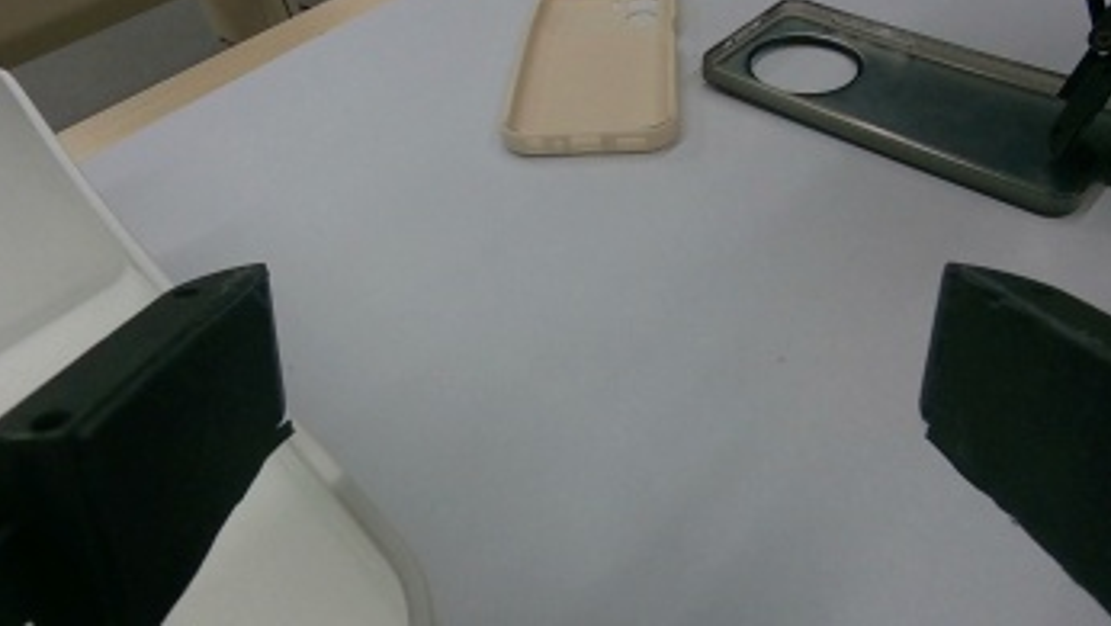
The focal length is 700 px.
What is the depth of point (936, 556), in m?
0.175
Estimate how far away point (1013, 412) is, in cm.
7.7
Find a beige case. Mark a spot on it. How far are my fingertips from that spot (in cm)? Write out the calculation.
Where the fingertips would meet: pixel (604, 287), depth ≈ 11.4 cm
Beige case: pixel (595, 88), depth ≈ 36.0 cm
Ahead = object depth − fingertip depth = 36.0 − 11.4 = 24.6 cm
Right of the fingertips ≈ 1.6 cm
Down from the fingertips ≈ -8.7 cm
Distance = √(ahead² + right² + down²) = √(24.6² + 1.6² + (-8.7)²) = 26.1 cm
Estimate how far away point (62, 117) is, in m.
1.927
